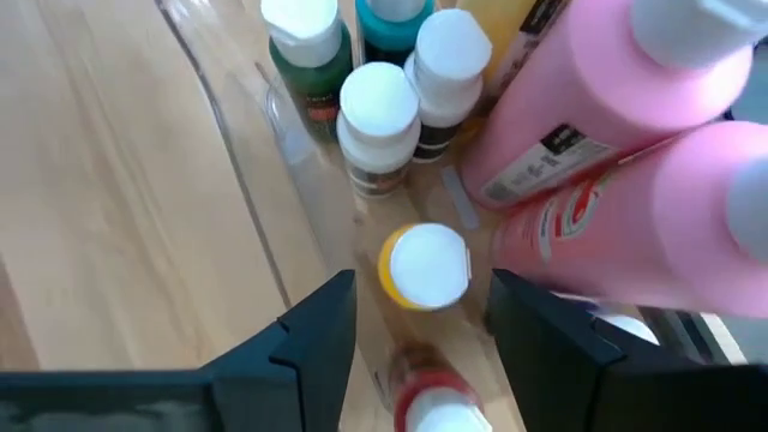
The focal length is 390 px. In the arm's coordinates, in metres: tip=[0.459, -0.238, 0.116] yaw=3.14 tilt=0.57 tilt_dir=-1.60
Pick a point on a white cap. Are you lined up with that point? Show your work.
White cap: pixel (423, 267)
Where the gripper would land: (425, 284)
Offset right in the image ~ -0.001 m
Offset up in the image ~ 0.005 m
Image right, in the arm's axes = (cos(yaw), sin(yaw)) = (cos(3.14), sin(3.14)) = (-1.000, 0.002)
Image up, in the arm's axes = (-sin(yaw), cos(yaw)) = (-0.002, -1.000)
Move = offset right * image right + offset up * image up = -0.001 * (-1.000, 0.002) + 0.005 * (-0.002, -1.000) = (0.001, -0.005) m
Target = tip + move = (0.459, -0.238) + (0.001, -0.005) = (0.460, -0.243) m
Distance to move = sqrt(0.001**2 + (-0.005)**2) = 0.005 m
Lined up (within 0.02 m)? 0.005 < 0.02, so yes
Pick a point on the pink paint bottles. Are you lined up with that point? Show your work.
Pink paint bottles: pixel (612, 132)
Where the gripper would land: (425, 284)
Offset right in the image ~ 0.049 m
Offset up in the image ~ 0.040 m
Image right, in the arm's axes = (cos(yaw), sin(yaw)) = (cos(3.14), sin(3.14)) = (-1.000, 0.002)
Image up, in the arm's axes = (-sin(yaw), cos(yaw)) = (-0.002, -1.000)
Move = offset right * image right + offset up * image up = 0.049 * (-1.000, 0.002) + 0.040 * (-0.002, -1.000) = (-0.049, -0.040) m
Target = tip + move = (0.459, -0.238) + (-0.049, -0.040) = (0.410, -0.278) m
Distance to move = sqrt((-0.049)**2 + (-0.040)**2) = 0.063 m
Lined up (within 0.02 m)? 0.063 >= 0.02, so no
